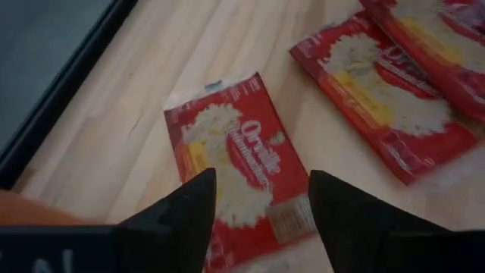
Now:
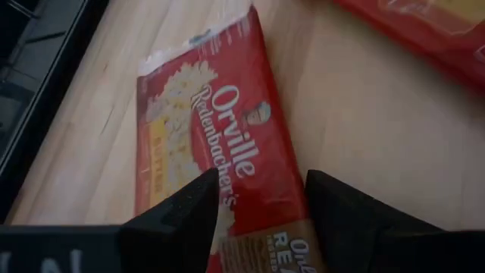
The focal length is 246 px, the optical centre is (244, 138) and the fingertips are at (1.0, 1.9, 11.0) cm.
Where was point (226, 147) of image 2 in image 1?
[257, 158]
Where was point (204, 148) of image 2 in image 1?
[240, 159]
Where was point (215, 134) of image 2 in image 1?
[247, 150]
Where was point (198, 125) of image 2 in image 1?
[233, 145]
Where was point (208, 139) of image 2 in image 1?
[243, 153]
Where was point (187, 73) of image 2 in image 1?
[215, 111]
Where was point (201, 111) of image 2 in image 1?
[234, 136]
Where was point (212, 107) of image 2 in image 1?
[242, 133]
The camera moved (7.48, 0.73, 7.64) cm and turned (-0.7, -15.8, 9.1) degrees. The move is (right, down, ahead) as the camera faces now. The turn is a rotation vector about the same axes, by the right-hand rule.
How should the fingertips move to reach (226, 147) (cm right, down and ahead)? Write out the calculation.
Match in image 1: (257, 158)
Lens distortion: small
Corrected for the turn = (257, 158) rotated by (0.7, 15.8, -9.1) degrees = (331, 148)
Parallax in x = 331 - 226 = 105 px
Pixels from centre = 331 - 244 = 87 px
Depth = (focal length · move right - pixels from centre · move ahead) / parallax = (246 · 7.48 - 87 · 7.64) / 105 = (1840.08 - 664.68) / 105 = 1175.4 / 105 = 11.2 cm
Right of the camera = (x - centre x) · depth / focal length = (226 - 244) · 11.2 / 246 = -0.8 cm
Down from the camera = (y - centre y) · depth / focal length = (147 - 138) · 11.2 / 246 = 0.4 cm
Offset = (right, down, depth) - fingertips = (-0.8, 0.4, 11.2) - (1.0, 1.9, 11.0) = (-1.8, -1.5, 0.2) cm
Between the fingers? maybe
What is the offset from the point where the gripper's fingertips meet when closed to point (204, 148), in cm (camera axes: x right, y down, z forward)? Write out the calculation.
Match in image 1: (240, 159)
Lens distortion: small
Corrected for the turn = (240, 159) rotated by (0.7, 15.8, -9.1) degrees = (312, 152)
Parallax in x = 312 - 204 = 108 px
Pixels from centre = 312 - 244 = 68 px
Depth = (focal length · move right - pixels from centre · move ahead) / parallax = (246 · 7.48 - 68 · 7.64) / 108 = (1840.08 - 519.52) / 108 = 1320.56 / 108 = 12.2 cm
Right of the camera = (x - centre x) · depth / focal length = (204 - 244) · 12.2 / 246 = -2.0 cm
Down from the camera = (y - centre y) · depth / focal length = (148 - 138) · 12.2 / 246 = 0.5 cm
Offset = (right, down, depth) - fingertips = (-2.0, 0.5, 12.2) - (1.0, 1.9, 11.0) = (-3.0, -1.4, 1.2) cm
Between the fingers? no
